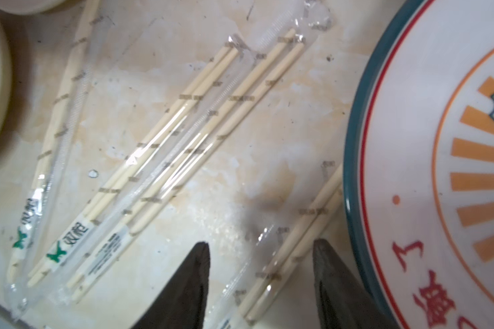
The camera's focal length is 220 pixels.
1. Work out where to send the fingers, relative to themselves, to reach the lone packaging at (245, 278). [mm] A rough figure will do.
Should be 8 millimeters left, 30 millimeters down and 12 millimeters forward.
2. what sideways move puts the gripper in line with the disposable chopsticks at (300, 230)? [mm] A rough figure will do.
Estimate: 21 millimeters right.
